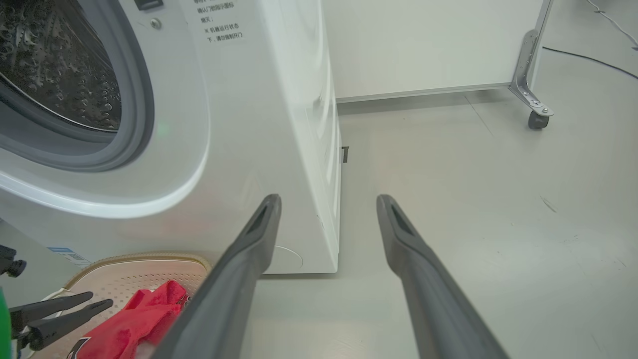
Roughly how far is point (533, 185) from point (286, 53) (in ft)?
1.952

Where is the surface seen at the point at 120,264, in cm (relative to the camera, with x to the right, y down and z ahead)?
(-31.8, 10.8, 39.3)

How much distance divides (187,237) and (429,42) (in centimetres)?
76.8

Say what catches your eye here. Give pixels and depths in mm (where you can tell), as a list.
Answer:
- caster (537, 117): 632 mm
- black cable (588, 58)

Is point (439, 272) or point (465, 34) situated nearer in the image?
point (439, 272)

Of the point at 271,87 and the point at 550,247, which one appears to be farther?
the point at 550,247

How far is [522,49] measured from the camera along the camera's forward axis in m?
0.654

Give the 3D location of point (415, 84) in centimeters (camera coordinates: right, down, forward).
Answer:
(30.6, -35.1, 75.1)

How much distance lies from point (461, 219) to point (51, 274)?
94.5 centimetres

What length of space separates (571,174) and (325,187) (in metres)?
0.577

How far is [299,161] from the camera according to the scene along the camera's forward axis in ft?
0.845

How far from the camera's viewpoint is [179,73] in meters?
0.216

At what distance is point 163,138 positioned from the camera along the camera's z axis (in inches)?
10.57

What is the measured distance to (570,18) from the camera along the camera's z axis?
135.9 centimetres

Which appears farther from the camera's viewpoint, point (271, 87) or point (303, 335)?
point (303, 335)

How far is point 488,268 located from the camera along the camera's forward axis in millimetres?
413

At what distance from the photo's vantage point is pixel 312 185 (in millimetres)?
285

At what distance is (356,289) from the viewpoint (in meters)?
0.429
